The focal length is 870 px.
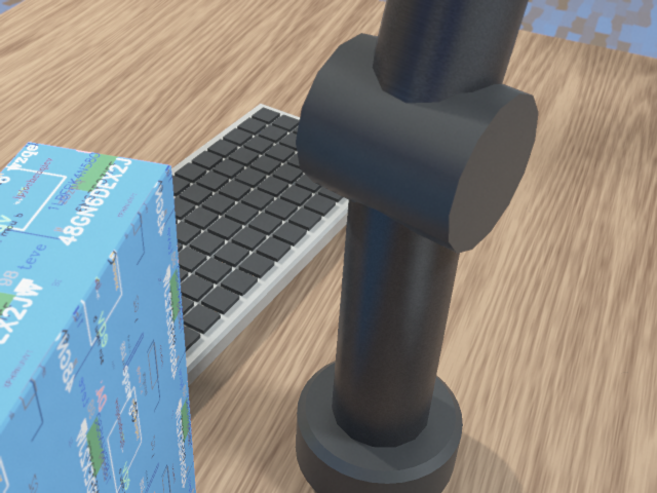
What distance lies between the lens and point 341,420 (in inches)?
16.34

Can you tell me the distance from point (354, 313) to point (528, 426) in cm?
15.7

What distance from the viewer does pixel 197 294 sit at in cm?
51.3

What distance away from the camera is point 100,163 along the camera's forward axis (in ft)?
0.984

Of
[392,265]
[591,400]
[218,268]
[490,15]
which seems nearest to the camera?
[490,15]

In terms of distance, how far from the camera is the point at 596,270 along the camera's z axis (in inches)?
22.66

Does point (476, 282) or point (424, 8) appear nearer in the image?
point (424, 8)

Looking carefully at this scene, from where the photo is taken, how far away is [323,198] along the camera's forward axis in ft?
1.947

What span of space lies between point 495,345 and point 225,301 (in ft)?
0.533

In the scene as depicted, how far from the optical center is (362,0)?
2.931 feet

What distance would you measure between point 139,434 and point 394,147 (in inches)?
5.51

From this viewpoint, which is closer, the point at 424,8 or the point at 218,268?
the point at 424,8

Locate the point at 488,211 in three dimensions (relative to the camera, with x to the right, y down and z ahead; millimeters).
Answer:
(60, -13, 327)

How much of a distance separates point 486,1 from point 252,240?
29.8 centimetres

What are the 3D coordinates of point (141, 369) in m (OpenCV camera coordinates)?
(-0.067, 0.044, 0.308)

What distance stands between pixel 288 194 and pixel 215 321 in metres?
0.131

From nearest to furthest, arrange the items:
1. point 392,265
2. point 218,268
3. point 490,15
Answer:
point 490,15
point 392,265
point 218,268

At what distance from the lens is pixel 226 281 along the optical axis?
1.715 feet

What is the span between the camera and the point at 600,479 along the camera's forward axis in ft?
1.462

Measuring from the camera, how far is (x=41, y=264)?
0.258 metres

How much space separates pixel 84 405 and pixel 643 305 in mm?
399

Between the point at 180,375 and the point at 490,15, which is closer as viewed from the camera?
the point at 490,15

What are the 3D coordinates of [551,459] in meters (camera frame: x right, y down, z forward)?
(0.117, 0.112, 0.454)
